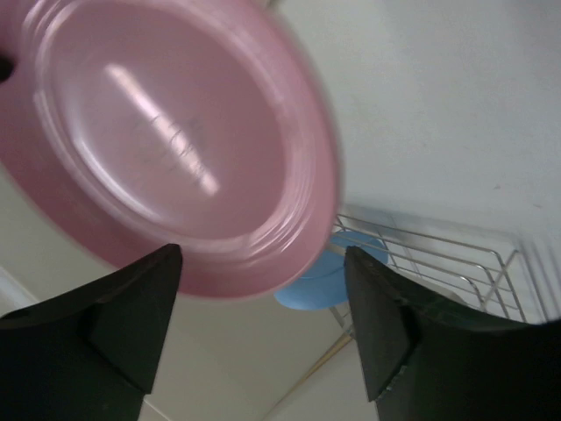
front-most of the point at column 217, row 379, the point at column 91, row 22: point at column 91, row 22
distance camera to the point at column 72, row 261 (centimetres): 62.4
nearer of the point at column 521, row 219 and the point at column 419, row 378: point at column 419, row 378
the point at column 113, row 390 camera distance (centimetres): 8.9
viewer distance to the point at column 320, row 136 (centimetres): 13.8
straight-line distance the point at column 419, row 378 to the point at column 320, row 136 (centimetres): 9.4
